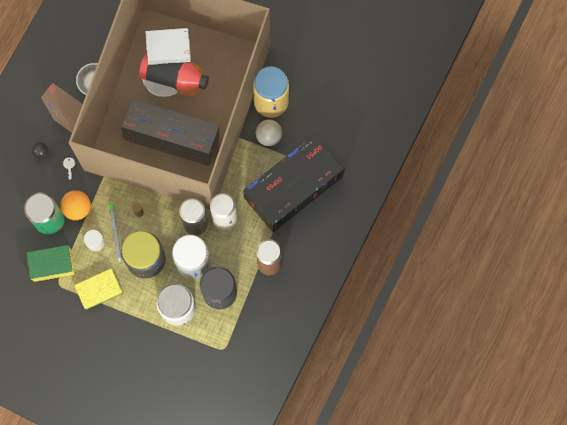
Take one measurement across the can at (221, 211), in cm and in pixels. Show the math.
Actual size ~ 5.0 cm
Endpoints: (211, 213), (235, 209)
Size in the image = sqrt((235 - 211)**2 + (213 - 209)**2) = 24 px
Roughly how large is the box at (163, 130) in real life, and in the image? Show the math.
Actual size ~ 20.7 cm
Endpoints: (124, 118), (215, 146)
Size in the image = sqrt((215 - 124)**2 + (146 - 118)**2) = 95 px
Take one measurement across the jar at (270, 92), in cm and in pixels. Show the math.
Actual size ~ 7.3 cm
Endpoints: (253, 92), (288, 92)
Size in the image = 288 - 253 = 35 px
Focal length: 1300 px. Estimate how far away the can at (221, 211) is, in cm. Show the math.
Depth = focal length * actual size / size in the image = 1300 * 5.0 / 24 = 270.8 cm
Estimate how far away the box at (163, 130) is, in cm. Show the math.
Depth = focal length * actual size / size in the image = 1300 * 20.7 / 95 = 283.3 cm
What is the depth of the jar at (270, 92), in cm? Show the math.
Depth = focal length * actual size / size in the image = 1300 * 7.3 / 35 = 271.1 cm
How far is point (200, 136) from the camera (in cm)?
279.6
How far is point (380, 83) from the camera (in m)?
2.906
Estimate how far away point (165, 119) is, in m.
2.806
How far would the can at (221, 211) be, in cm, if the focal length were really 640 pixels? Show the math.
Depth = focal length * actual size / size in the image = 640 * 5.0 / 24 = 133.3 cm
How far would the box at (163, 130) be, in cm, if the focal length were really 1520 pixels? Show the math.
Depth = focal length * actual size / size in the image = 1520 * 20.7 / 95 = 331.2 cm
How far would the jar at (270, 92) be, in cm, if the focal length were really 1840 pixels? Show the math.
Depth = focal length * actual size / size in the image = 1840 * 7.3 / 35 = 383.8 cm
